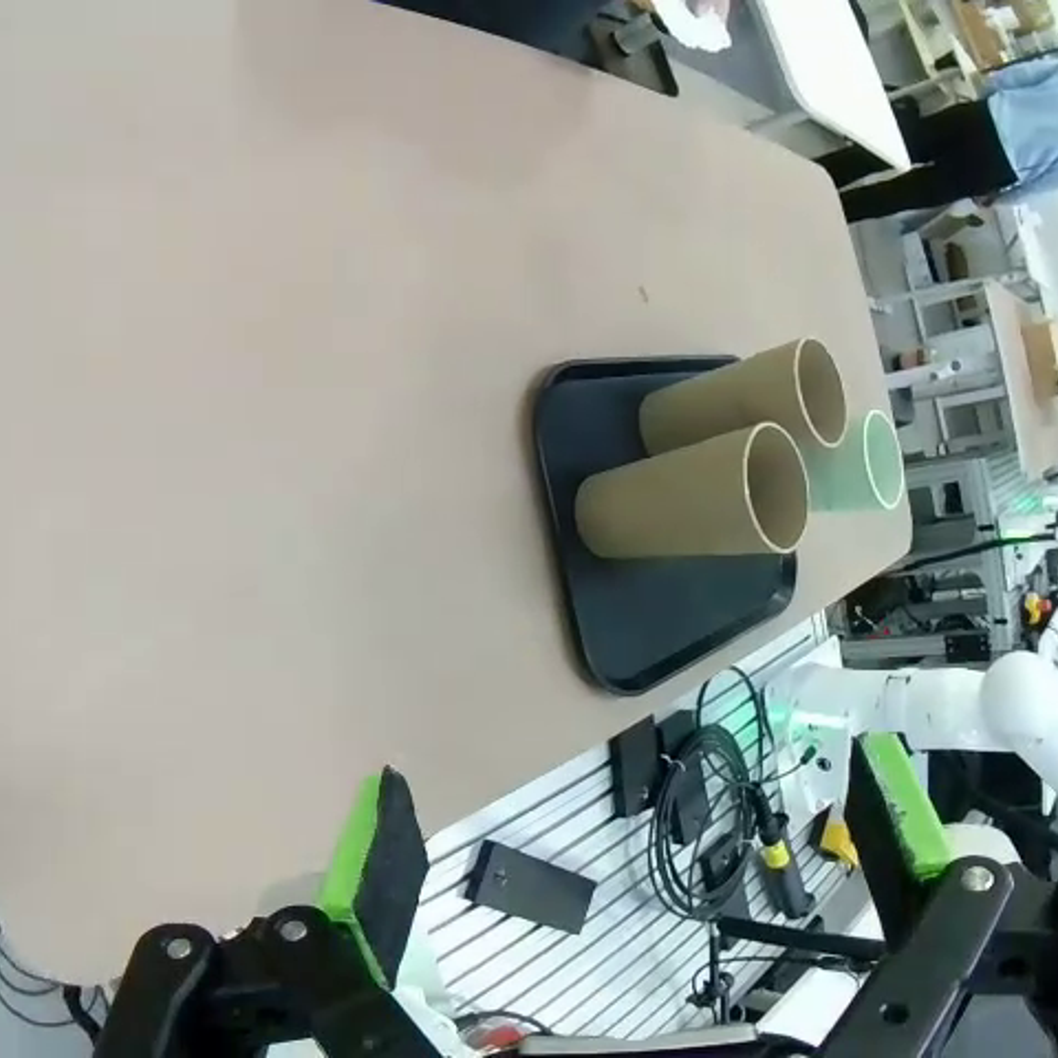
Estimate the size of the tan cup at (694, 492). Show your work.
True span ~ 17.0 cm
Opposite edges: (577, 501), (808, 485)
Span in the image = sqrt((808 - 577)**2 + (501 - 485)**2) = 232 px
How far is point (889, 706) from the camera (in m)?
0.99
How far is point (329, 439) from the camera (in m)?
0.46
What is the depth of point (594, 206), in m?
0.67
